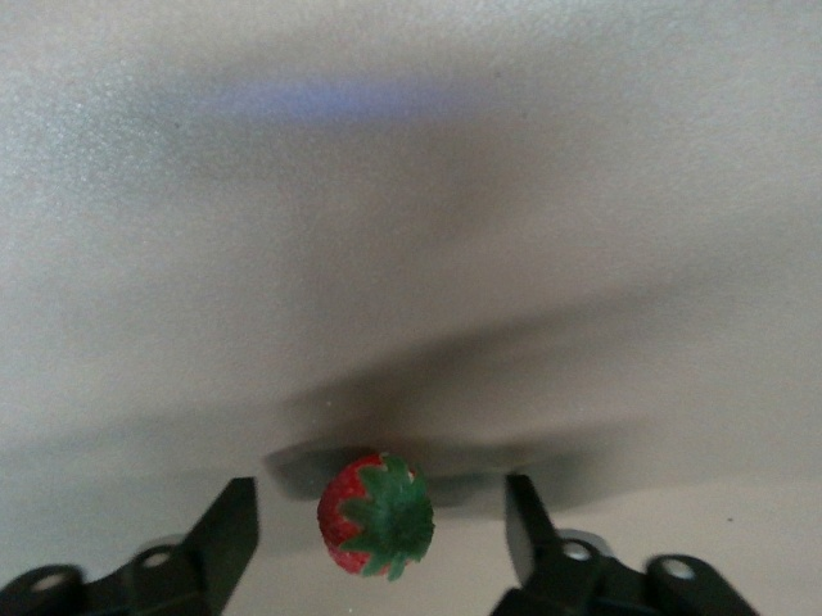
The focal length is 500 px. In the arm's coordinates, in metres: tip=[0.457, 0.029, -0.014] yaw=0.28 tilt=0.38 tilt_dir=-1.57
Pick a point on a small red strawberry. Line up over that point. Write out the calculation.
Small red strawberry: at (375, 513)
Going straight down, the gripper lands at: (381, 490)
Error right in the image ≈ 0.004 m
Error up in the image ≈ 0.020 m (as if seen from straight overhead; perspective puts the point's pixel below the landing spot)
Image right, in the arm's axes = (cos(yaw), sin(yaw)) = (cos(0.28), sin(0.28)) = (0.961, 0.276)
Image up, in the arm's axes = (-sin(yaw), cos(yaw)) = (-0.276, 0.961)
Move = error right × image right + error up × image up = 0.004 × (0.961, 0.276) + 0.020 × (-0.276, 0.961) = (-0.002, 0.020) m
Goal = tip + move = (0.457, 0.029) + (-0.002, 0.020) = (0.455, 0.049) m
Length of the move = √((-0.002)² + 0.020²) = 0.02010 m
Lined up before the move (within 0.02 m)? 0.02010 ≥ 0.02, so no
